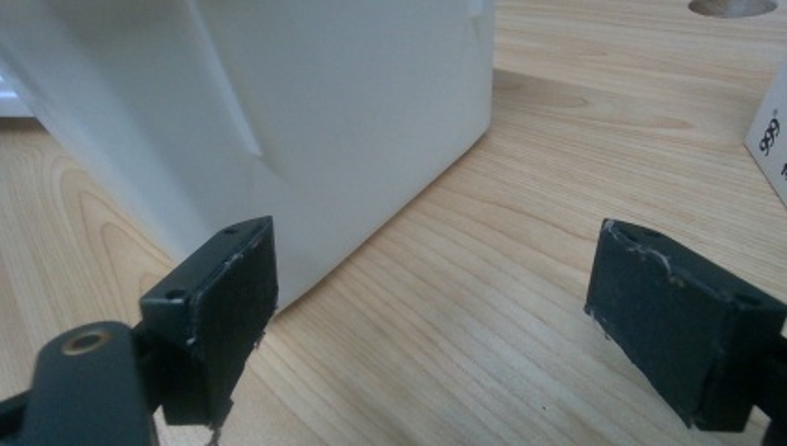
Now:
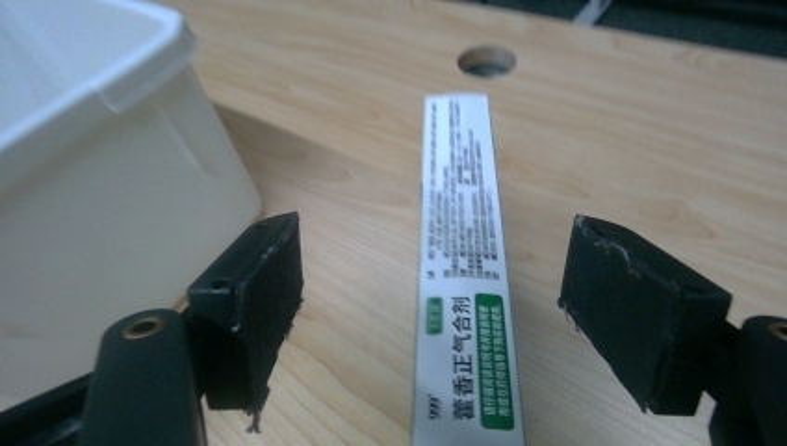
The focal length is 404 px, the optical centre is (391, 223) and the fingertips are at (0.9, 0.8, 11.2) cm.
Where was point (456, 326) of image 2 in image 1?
out of view
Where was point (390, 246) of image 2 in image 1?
[687, 167]
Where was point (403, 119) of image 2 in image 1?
[639, 55]
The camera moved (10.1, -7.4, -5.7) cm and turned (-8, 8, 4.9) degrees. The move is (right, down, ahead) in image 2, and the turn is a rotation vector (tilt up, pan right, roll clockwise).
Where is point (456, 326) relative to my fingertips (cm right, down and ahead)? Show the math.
Same point in image 1: out of view, so can't triangulate
Depth ≈ 11.3 cm
Right of the camera = (x − centre x) × depth / focal length = (456 − 391) × 11.3 / 404 = 1.8 cm
Down from the camera = (y − centre y) × depth / focal length = (326 − 223) × 11.3 / 404 = 2.9 cm
Offset = (right, down, depth) − fingertips = (1.8, 2.9, 11.3) − (0.9, 0.8, 11.2) = (0.9, 2.1, 0.1) cm
If I closed now, would that point be between the fingertips? no
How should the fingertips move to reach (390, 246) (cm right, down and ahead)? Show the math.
Same point in image 1: (687, 167)
Lens distortion: small
Without the rotation = (687, 167) rotated by (8, -8, -4.9) degrees = (608, 94)
Shift in x = 608 − 390 = 218 px
Pixels from centre = 608 − 391 = 217 px
Depth = (focal length × move right − pixels from centre × move ahead) / shift = (404 × 10.1 − 217 × (-5.7)) / 218 = (4080.4 − (-1236.9)) / 218 = 5317.3 / 218 = 24.4 cm
Right of the camera = (x − centre x) × depth / focal length = (390 − 391) × 24.4 / 404 = -0.1 cm
Down from the camera = (y − centre y) × depth / focal length = (246 − 223) × 24.4 / 404 = 1.4 cm
Offset = (right, down, depth) − fingertips = (-0.1, 1.4, 24.4) − (0.9, 0.8, 11.2) = (-1.0, 0.6, 13.2) cm
If I closed now, would that point be between the fingertips? no
